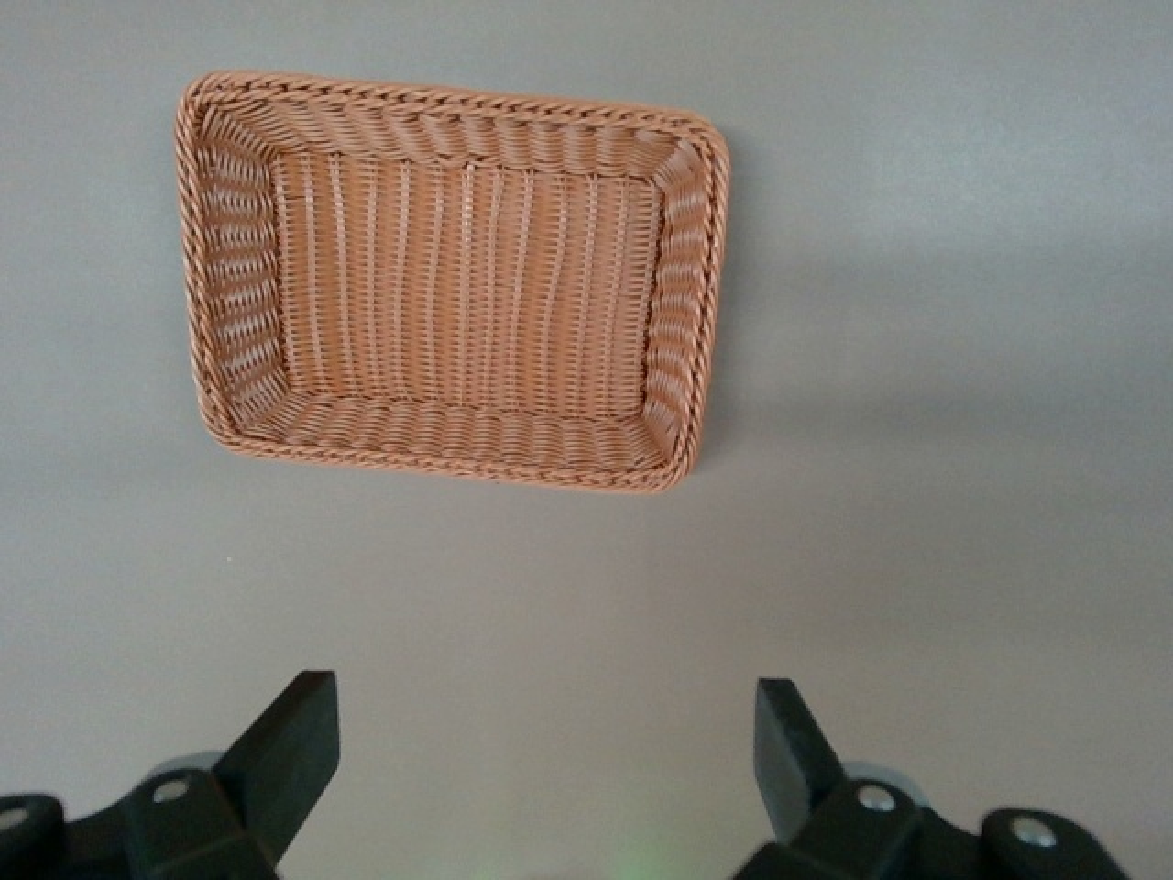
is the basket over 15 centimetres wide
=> yes
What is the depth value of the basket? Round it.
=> 51 centimetres
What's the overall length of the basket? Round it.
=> 35 centimetres
